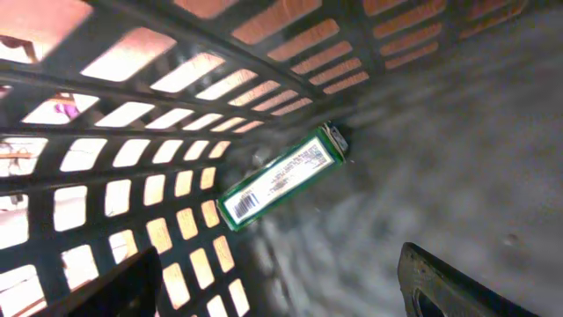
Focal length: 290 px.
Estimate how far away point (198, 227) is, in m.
0.202
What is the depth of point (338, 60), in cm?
12.6
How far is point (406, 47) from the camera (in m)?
0.135
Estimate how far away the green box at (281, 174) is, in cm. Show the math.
Physical span ≈ 2.4 cm
Edge pixels: (272, 161), (293, 193)
Span in the image = √((293 - 272)² + (193 - 161)²) = 38 px
Depth = focal length × physical span / span in the image = 290 × 2.4 / 38 = 18.3 cm
